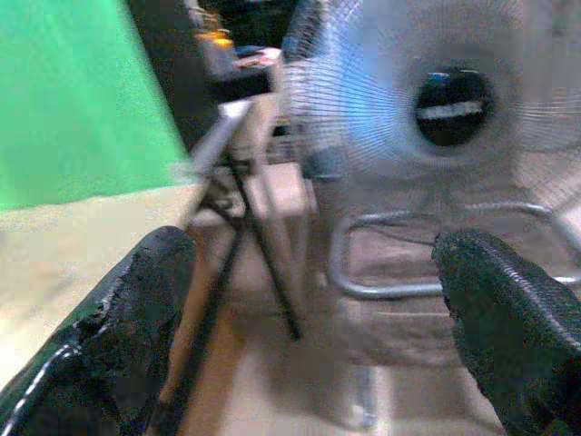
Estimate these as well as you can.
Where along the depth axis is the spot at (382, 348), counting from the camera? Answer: Roughly 530 millimeters.
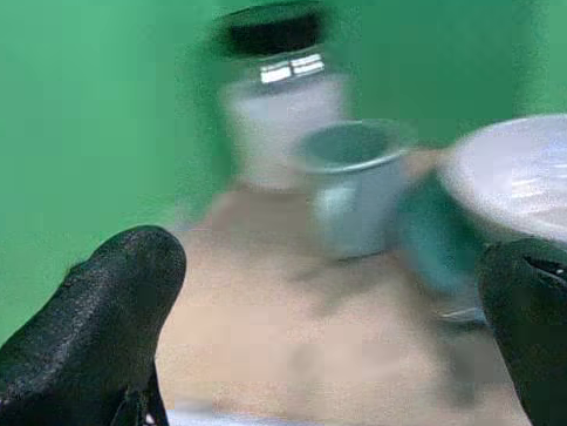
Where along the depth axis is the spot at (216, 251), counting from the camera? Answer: Roughly 393 millimeters.
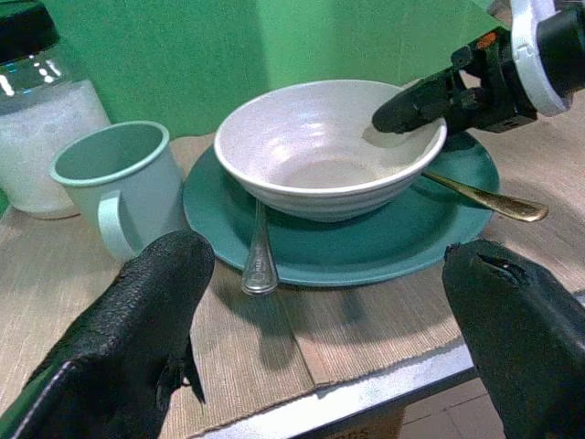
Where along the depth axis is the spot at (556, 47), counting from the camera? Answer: Roughly 193 millimeters.
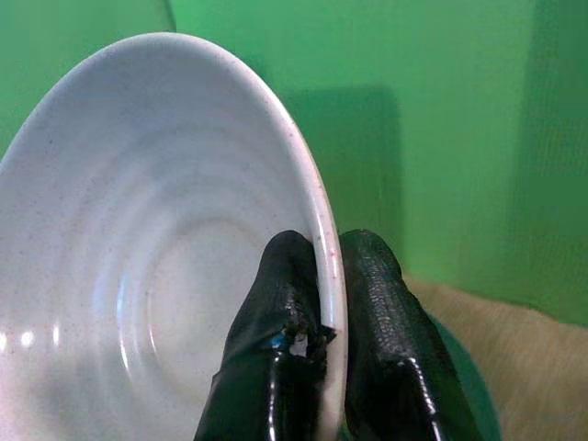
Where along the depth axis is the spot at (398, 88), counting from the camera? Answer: Roughly 277 millimeters.
